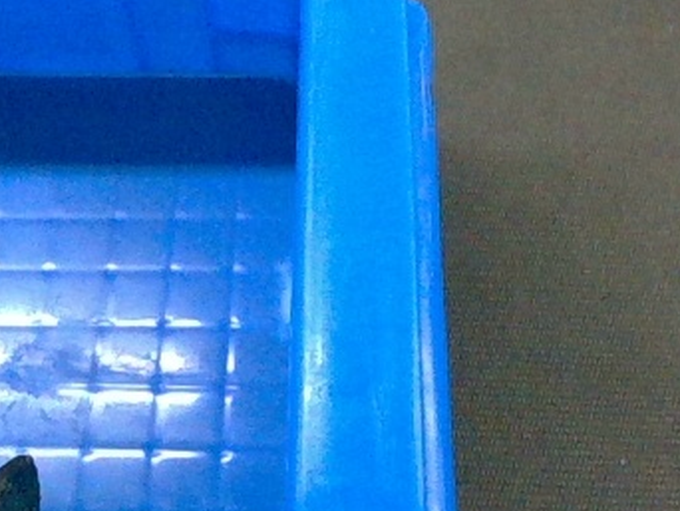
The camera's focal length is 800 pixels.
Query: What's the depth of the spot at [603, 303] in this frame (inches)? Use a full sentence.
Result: The spot at [603, 303] has a depth from the camera of 11.4 inches.
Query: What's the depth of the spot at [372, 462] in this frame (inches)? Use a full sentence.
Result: The spot at [372, 462] has a depth from the camera of 3.4 inches.
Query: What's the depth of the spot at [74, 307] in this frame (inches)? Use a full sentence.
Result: The spot at [74, 307] has a depth from the camera of 10.7 inches.
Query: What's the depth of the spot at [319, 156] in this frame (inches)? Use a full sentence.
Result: The spot at [319, 156] has a depth from the camera of 4.2 inches.
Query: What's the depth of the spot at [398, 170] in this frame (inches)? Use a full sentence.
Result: The spot at [398, 170] has a depth from the camera of 4.1 inches.
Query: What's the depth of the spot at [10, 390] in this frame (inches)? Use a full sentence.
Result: The spot at [10, 390] has a depth from the camera of 10.1 inches.
